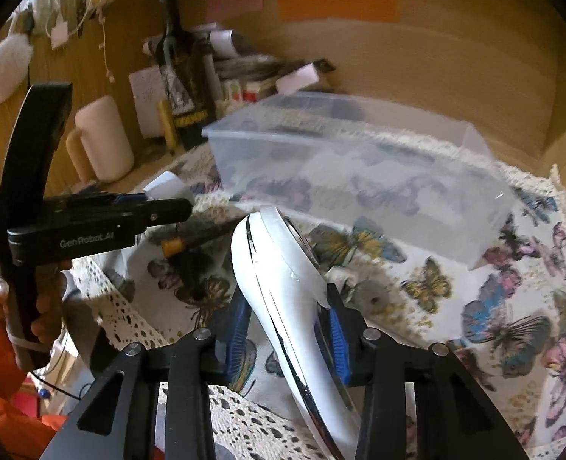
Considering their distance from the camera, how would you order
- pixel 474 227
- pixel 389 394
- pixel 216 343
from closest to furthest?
1. pixel 389 394
2. pixel 216 343
3. pixel 474 227

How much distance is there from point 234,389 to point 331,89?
1.448 ft

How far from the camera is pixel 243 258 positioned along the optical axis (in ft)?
0.349

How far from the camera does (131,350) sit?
0.063 metres

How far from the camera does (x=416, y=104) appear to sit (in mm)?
307

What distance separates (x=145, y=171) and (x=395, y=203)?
0.375 metres

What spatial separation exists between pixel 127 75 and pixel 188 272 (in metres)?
0.426

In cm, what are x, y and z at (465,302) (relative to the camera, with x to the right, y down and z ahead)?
(13.4, 5.2, 12.6)

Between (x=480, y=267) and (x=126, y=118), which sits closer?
(x=480, y=267)

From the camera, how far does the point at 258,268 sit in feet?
0.332

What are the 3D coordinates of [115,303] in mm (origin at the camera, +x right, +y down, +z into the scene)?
(-137, 60, 148)

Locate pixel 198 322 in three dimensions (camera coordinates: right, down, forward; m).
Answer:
(-0.057, 0.061, 0.140)

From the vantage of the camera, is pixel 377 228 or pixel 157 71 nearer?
pixel 377 228

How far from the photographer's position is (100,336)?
0.127m

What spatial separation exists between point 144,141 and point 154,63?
174mm

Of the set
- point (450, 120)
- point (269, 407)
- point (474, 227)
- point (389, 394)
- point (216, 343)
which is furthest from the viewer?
point (450, 120)

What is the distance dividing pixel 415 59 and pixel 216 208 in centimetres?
37.7

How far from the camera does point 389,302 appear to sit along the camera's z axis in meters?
0.138

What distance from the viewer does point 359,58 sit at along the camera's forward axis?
0.302m

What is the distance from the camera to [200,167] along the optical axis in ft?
0.955

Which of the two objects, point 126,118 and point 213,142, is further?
point 126,118

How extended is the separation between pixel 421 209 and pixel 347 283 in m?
0.074

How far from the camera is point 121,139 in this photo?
31.6 cm
